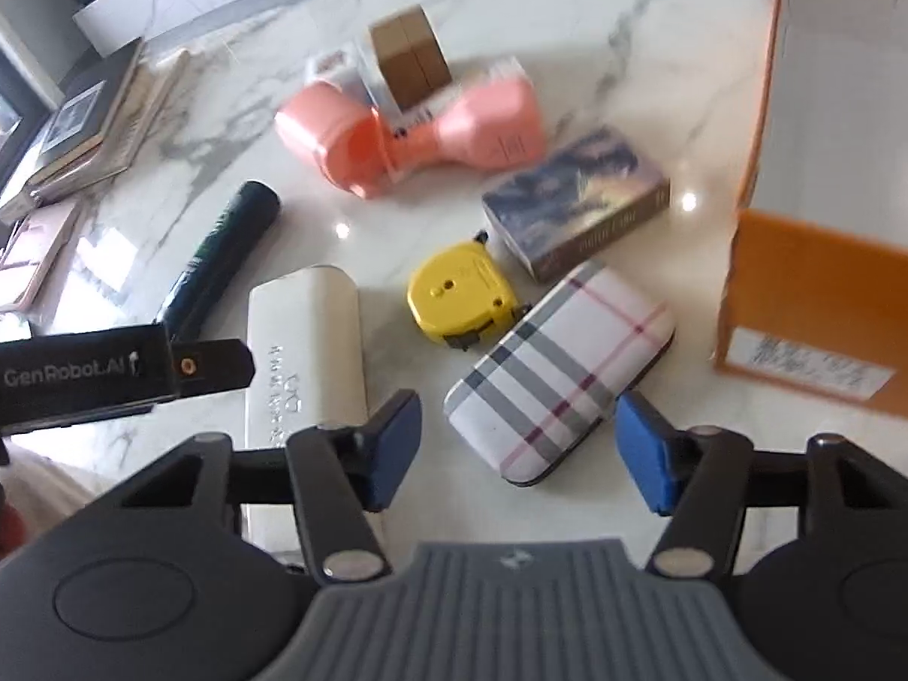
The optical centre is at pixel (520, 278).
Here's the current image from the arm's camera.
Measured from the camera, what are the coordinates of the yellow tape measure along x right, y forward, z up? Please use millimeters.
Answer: (-29, 273, -17)
